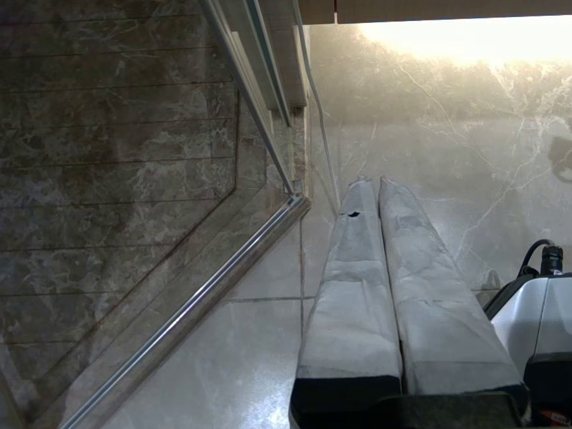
Operator: Is the camera closer to the spot at x=92, y=404 than to the spot at x=219, y=114?
[A] No
[B] Yes
Robot: B
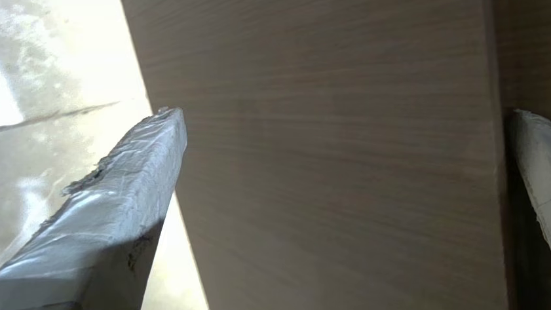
Operator: Is the camera closer to the spot at x=458, y=248 than to the spot at x=226, y=46?
[A] Yes
[B] No
Robot: A
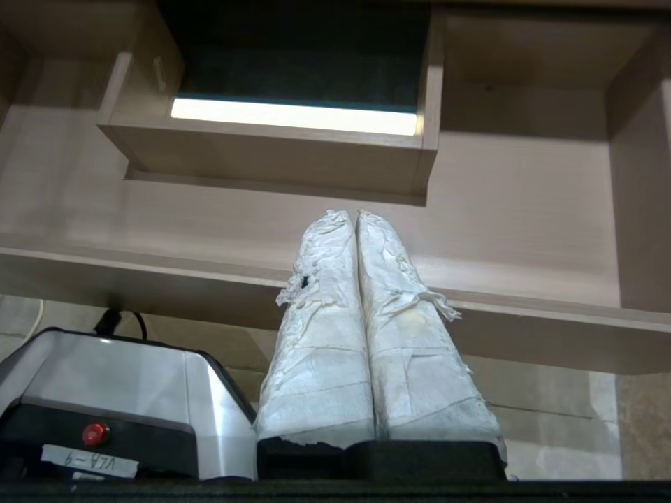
Operator: Is the camera closer to the spot at x=184, y=288 than to the spot at x=199, y=36?
[A] Yes
[B] No
Robot: A
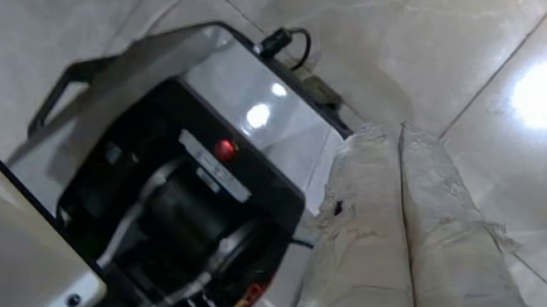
Operator: Is the camera closer to the spot at x=30, y=111 than to the spot at x=402, y=38?
[A] No
[B] Yes
Robot: A
